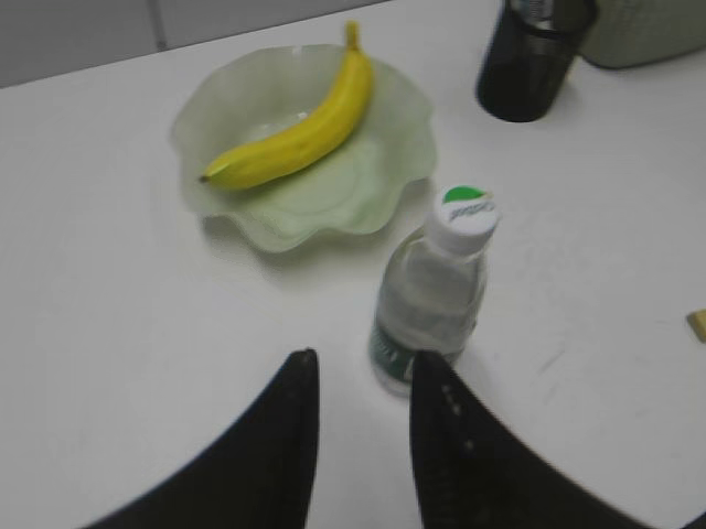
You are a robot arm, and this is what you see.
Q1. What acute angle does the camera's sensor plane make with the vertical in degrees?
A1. 57

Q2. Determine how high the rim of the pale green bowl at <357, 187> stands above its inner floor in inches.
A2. 2.1

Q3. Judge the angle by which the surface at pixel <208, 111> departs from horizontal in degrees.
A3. 51

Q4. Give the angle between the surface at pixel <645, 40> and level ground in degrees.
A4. 83

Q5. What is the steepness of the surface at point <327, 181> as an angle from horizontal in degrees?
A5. 3

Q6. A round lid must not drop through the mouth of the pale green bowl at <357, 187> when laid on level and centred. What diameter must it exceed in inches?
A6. 7.6

